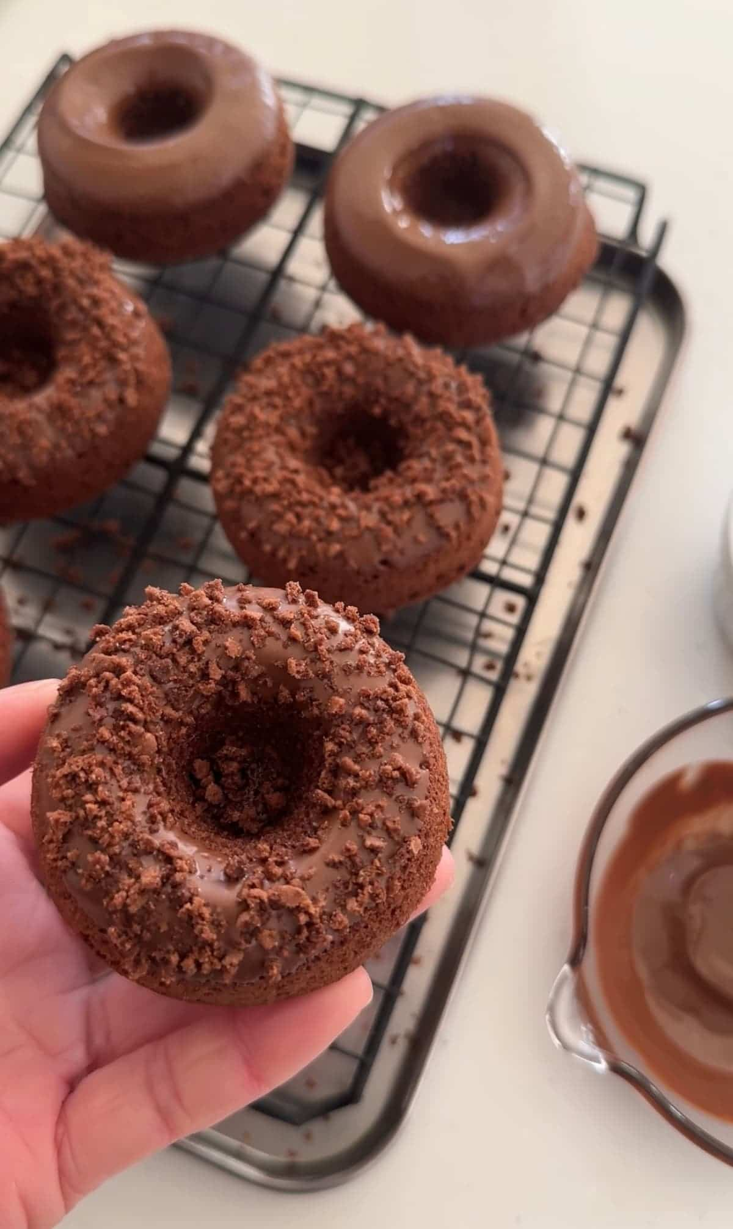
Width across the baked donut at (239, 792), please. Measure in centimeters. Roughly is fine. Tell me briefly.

Edge to edge, the baked donut at (239, 792) spans 8 centimeters.

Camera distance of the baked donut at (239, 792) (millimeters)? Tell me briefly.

In this image, the depth of the baked donut at (239, 792) is roughly 277 millimeters.

